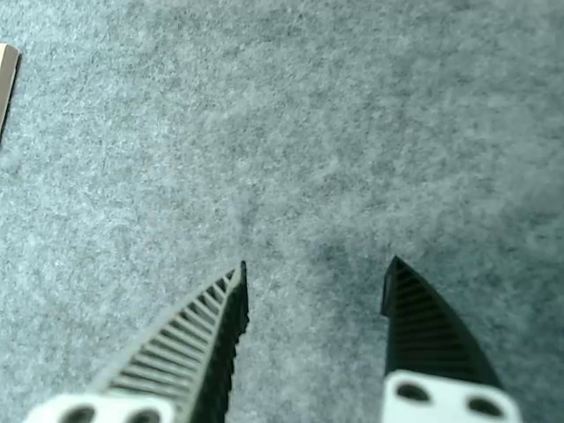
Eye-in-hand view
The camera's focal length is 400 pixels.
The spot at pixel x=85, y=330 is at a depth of 193 millimeters.
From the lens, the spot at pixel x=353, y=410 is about 137 millimeters away.
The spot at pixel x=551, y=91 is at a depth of 126 millimeters.
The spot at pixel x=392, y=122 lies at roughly 145 millimeters from the camera.
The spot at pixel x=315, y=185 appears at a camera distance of 154 millimeters.
